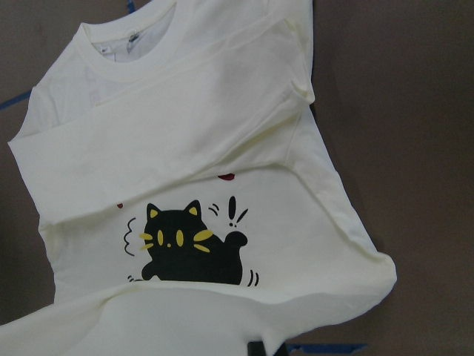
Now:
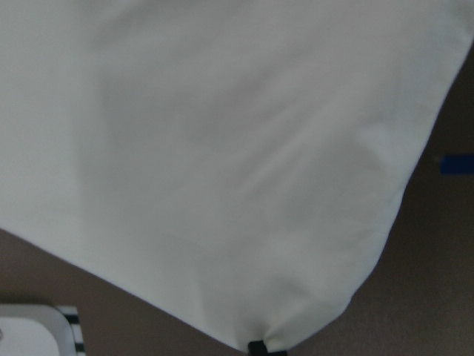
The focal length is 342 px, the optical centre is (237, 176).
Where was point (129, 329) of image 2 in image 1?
out of view
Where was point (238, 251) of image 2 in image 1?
out of view
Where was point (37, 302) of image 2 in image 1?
out of view
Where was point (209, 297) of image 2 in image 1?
out of view
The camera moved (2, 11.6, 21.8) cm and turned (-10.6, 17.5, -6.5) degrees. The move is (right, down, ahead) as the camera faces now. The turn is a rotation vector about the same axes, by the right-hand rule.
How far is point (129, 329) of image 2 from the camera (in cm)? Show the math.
Match in image 1: out of view, so can't triangulate
Estimated depth ≈ 20.0 cm
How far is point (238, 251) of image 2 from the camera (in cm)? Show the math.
Match in image 1: out of view, so can't triangulate
Estimated depth ≈ 18.3 cm
